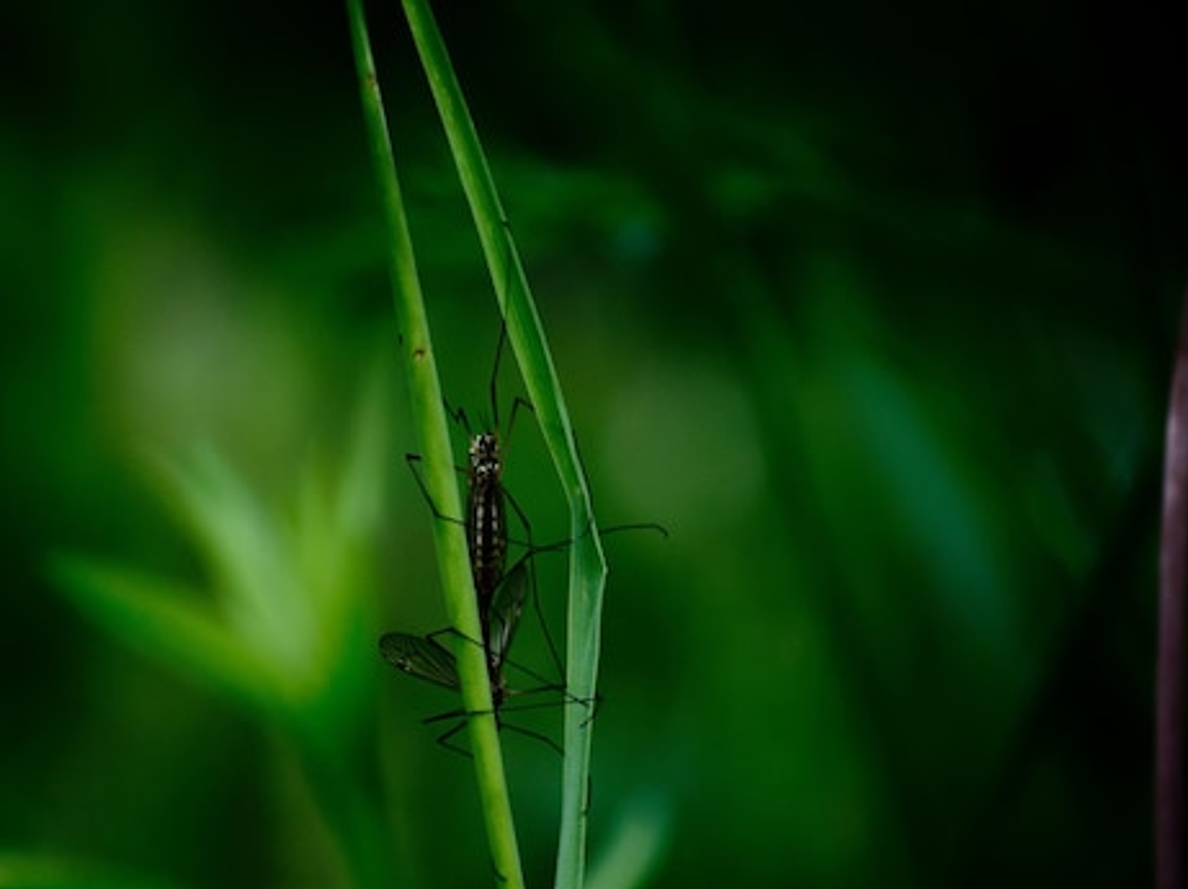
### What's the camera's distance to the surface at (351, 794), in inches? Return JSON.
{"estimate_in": 6.7}

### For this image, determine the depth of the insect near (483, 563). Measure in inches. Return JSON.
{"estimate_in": 5.7}

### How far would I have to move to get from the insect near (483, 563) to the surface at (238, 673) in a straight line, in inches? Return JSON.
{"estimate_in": 1.6}

